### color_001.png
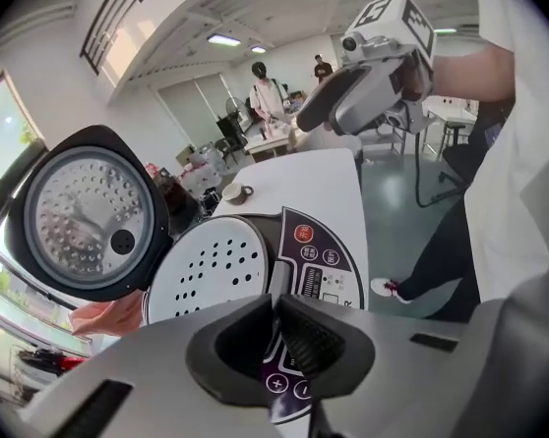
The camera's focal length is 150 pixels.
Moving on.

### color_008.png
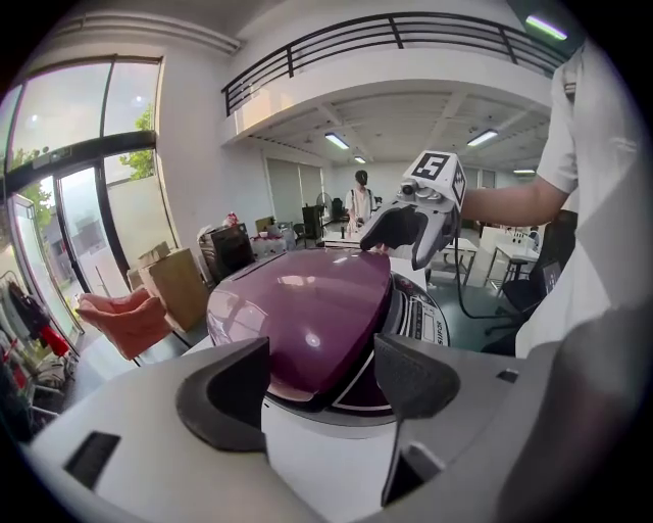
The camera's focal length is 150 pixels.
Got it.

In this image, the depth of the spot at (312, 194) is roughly 5.742 metres.
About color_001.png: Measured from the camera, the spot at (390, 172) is 1.527 metres away.
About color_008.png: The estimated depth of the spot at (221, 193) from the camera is 2.560 metres.
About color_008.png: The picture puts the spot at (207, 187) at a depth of 2.273 metres.
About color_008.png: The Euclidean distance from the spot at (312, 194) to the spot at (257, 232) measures 3.145 metres.
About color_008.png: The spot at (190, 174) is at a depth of 1.924 metres.
